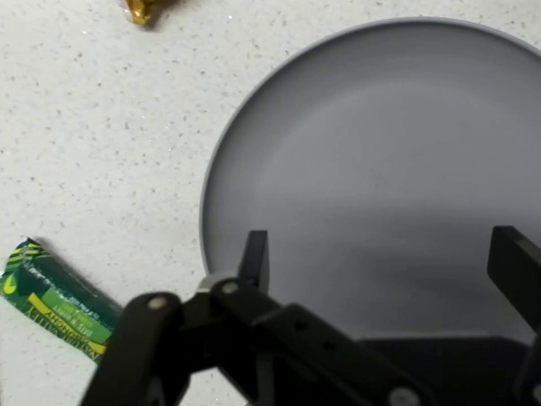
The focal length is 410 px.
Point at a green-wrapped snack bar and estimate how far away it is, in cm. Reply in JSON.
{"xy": [46, 292], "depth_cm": 28.5}
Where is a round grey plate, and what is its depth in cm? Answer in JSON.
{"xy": [419, 136], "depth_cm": 25.6}
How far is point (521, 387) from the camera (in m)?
0.072
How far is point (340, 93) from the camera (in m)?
0.253
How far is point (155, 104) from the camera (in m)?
0.268
